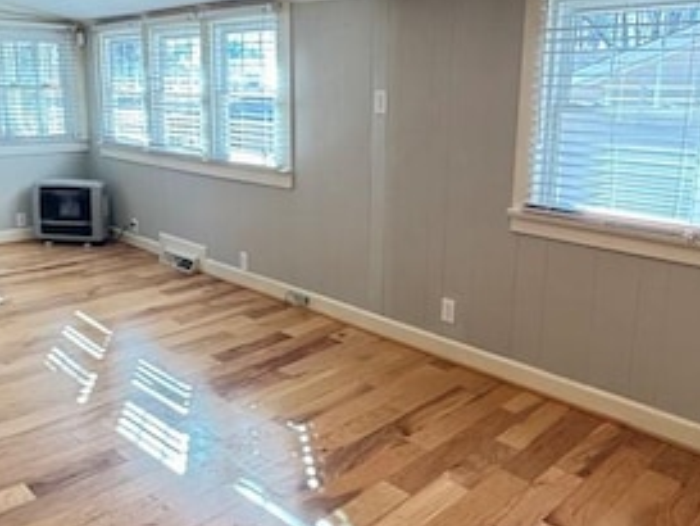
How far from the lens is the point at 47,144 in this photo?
6.08m

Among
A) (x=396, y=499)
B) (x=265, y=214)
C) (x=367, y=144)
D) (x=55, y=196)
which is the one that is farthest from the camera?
(x=55, y=196)

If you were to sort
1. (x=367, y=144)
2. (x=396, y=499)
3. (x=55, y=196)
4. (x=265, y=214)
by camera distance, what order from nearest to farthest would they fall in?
(x=396, y=499) < (x=367, y=144) < (x=265, y=214) < (x=55, y=196)

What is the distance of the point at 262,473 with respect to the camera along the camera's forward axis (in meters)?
2.61

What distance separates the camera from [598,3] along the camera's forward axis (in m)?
2.85

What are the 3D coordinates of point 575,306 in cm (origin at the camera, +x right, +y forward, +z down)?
(105, 318, 19)

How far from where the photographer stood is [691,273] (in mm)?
2818

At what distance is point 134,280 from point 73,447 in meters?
2.42

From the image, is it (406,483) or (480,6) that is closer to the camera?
(406,483)

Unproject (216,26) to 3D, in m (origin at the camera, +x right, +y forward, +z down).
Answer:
(-0.97, 4.64, -1.71)

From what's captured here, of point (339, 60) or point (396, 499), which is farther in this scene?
point (339, 60)

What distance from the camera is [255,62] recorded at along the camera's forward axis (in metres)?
4.44

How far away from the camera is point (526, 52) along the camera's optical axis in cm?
308

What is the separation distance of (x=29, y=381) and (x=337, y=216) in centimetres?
196

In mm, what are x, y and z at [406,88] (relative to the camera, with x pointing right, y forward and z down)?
(300, 3610, -972)

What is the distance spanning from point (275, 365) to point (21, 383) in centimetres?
127

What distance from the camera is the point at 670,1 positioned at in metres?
2.66

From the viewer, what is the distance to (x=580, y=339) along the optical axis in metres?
3.19

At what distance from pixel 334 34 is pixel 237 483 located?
2.61m

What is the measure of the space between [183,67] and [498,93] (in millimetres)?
2804

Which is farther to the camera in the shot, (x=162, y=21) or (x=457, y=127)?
(x=162, y=21)

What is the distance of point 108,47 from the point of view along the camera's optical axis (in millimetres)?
5786

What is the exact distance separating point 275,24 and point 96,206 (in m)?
2.70
